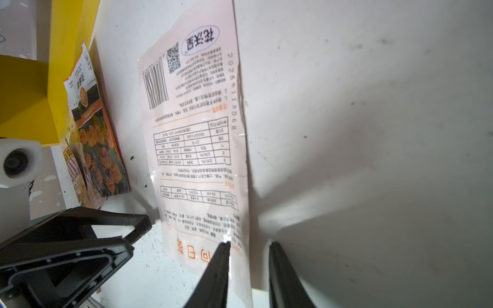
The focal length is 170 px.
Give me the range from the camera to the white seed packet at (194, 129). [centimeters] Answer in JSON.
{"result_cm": 11.9}
